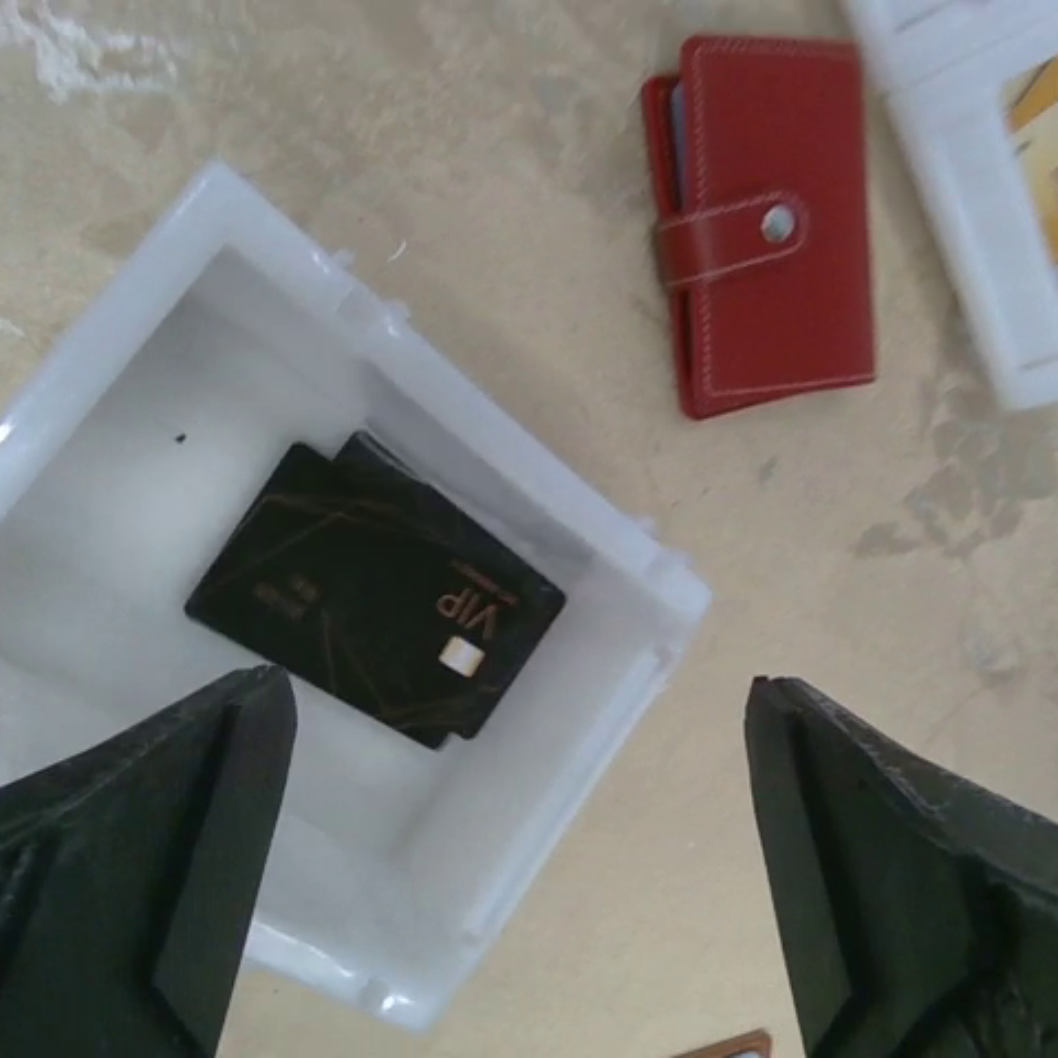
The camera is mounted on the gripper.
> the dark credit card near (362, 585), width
It's about 0.063 m across.
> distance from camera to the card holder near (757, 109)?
0.277 m, roughly.
